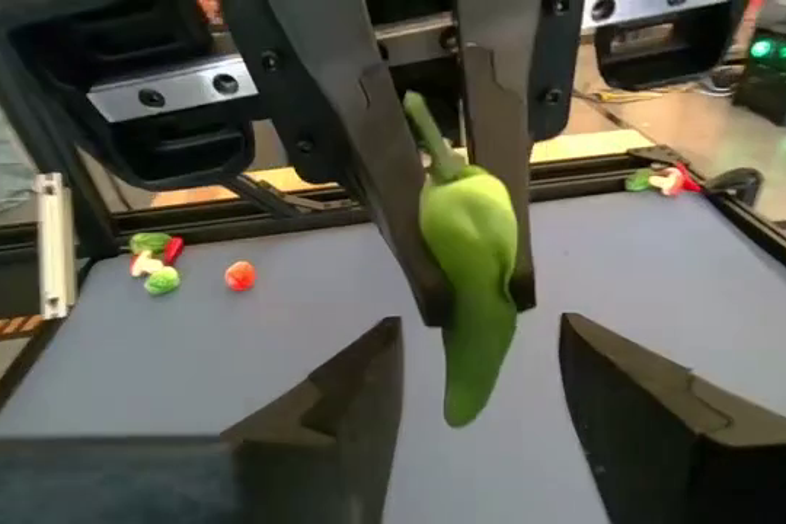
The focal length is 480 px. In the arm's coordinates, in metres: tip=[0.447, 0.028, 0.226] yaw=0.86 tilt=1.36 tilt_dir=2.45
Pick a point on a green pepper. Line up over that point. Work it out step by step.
Green pepper: pixel (466, 208)
Spot straight below the gripper: below the picture
Offset right in the picture: about -0.001 m
Offset up in the picture: about -0.011 m (as if seen from straight overhead; perspective puts the point's pixel above the landing spot)
Picture right, in the arm's axes = (cos(yaw), sin(yaw)) = (cos(0.86), sin(0.86)) = (0.652, 0.758)
Picture up, in the arm's axes = (-sin(yaw), cos(yaw)) = (-0.758, 0.652)
Move = offset right * picture right + offset up * picture up = -0.001 * (0.652, 0.758) + (-0.011) * (-0.758, 0.652) = (0.008, -0.008) m
Target = tip + move = (0.447, 0.028) + (0.008, -0.008) = (0.455, 0.020) m
Length of the move = sqrt(0.008^2 + (-0.008)^2) = 0.011 m
Lined up already (within 0.02 m)? 0.011 < 0.02, so yes
